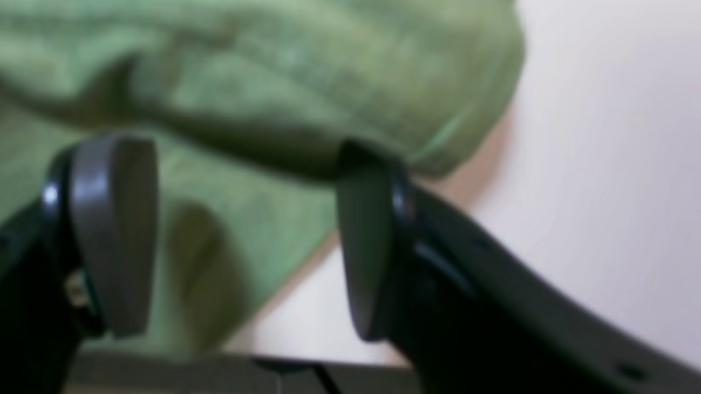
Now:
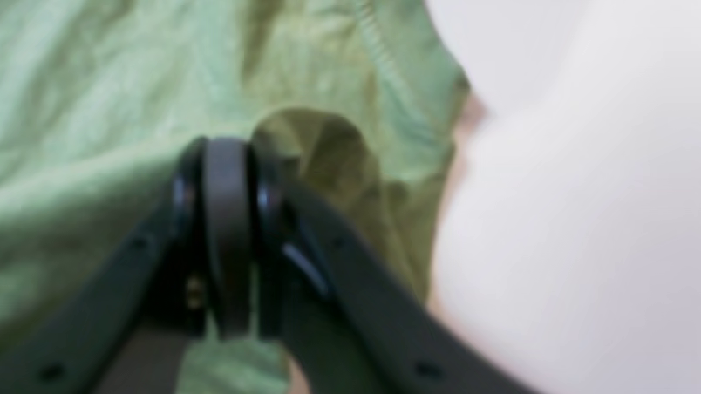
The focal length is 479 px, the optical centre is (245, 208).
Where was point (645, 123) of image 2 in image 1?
out of view
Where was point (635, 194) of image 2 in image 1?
out of view
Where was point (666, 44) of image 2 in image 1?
out of view
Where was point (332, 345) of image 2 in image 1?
on the gripper
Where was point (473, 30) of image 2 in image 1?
out of view
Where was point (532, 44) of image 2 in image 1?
out of view
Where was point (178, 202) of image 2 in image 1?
on the gripper
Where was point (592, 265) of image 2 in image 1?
out of view
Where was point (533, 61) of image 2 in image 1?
out of view
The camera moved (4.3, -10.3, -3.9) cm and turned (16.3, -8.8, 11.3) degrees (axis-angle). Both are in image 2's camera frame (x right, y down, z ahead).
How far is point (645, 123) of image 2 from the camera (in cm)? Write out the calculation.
Match in image 1: out of view, so can't triangulate
Estimated depth ≈ 20.0 cm
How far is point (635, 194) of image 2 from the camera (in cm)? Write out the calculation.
Match in image 1: out of view, so can't triangulate
Estimated depth ≈ 19.6 cm
